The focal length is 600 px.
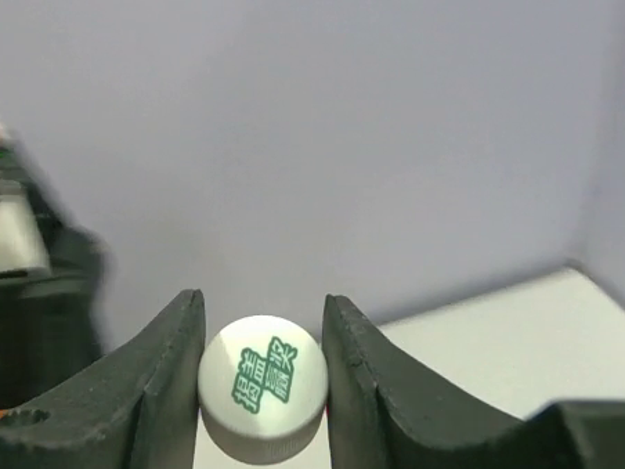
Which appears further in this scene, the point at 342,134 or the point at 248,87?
the point at 342,134

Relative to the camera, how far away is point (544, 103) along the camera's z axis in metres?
0.83

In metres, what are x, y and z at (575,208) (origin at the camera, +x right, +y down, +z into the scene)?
(0.409, -0.041, 0.961)

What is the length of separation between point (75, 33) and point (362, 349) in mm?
602

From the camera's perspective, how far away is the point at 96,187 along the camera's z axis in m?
0.70

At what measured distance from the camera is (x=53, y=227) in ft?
1.11

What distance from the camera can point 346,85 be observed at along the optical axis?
2.385 feet

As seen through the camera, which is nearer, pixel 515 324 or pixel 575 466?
pixel 575 466

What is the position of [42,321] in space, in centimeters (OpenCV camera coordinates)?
(-11.3, 3.6, 24.4)

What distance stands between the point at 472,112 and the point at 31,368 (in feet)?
2.24

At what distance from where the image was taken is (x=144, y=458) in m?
0.08

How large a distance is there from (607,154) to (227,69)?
0.57 meters

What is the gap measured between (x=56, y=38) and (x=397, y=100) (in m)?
0.41

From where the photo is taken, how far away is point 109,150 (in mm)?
678

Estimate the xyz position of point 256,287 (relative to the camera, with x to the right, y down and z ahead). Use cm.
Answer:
(-8.1, 7.5, 85.3)

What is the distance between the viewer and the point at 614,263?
94.0 centimetres

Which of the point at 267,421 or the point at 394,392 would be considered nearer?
the point at 394,392

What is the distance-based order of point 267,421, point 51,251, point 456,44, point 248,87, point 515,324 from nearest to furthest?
point 267,421
point 51,251
point 248,87
point 456,44
point 515,324

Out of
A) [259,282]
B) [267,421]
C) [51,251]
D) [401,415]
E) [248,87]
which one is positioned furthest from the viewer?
[259,282]

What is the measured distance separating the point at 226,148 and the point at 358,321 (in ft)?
2.05

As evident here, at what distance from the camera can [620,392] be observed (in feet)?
2.72

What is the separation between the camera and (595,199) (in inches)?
37.03

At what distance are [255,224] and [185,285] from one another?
0.13 metres
